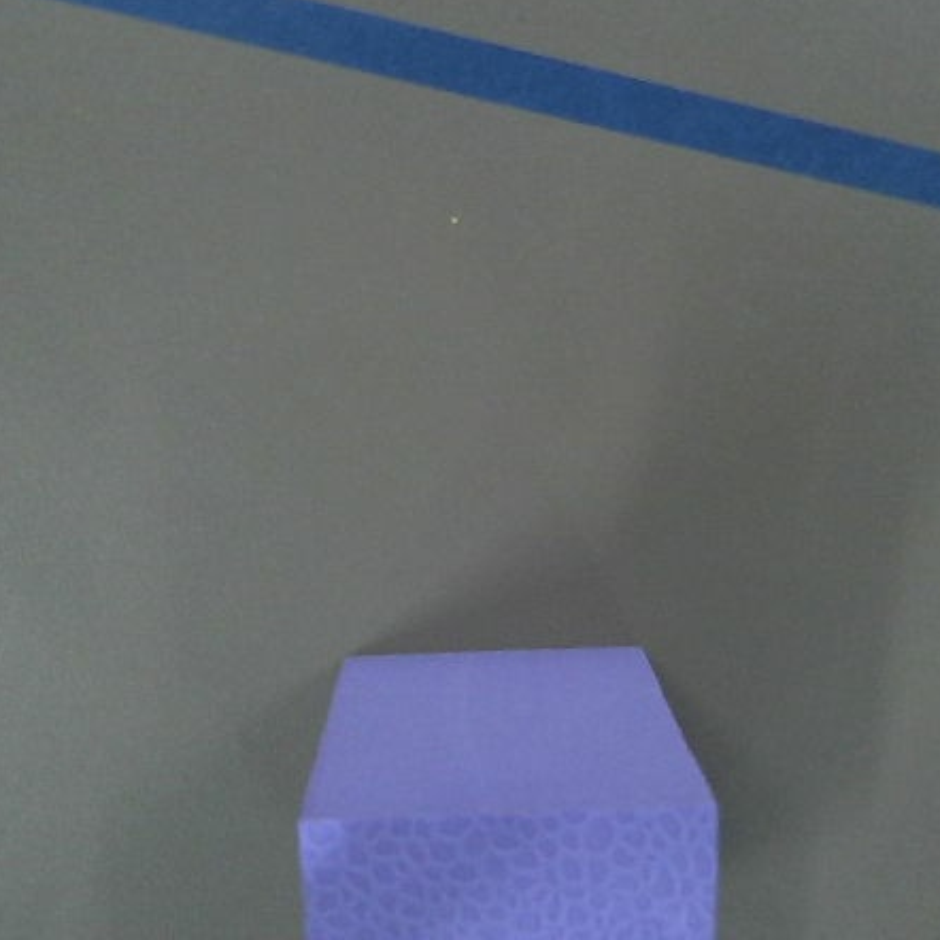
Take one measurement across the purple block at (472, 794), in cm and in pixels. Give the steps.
True size ≈ 6.1 cm
Endpoints: (307, 794), (711, 794)
Size in the image = 711 − 307 = 404 px
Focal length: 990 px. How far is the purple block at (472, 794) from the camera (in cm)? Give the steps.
Distance from the camera = focal length × true size / size in the image = 990 × 6.1 / 404 = 14.9 cm
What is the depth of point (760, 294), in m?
0.19
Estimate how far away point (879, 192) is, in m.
0.19
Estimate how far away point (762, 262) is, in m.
0.19
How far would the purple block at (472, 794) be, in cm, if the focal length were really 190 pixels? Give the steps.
Distance from the camera = focal length × true size / size in the image = 190 × 6.1 / 404 = 2.9 cm
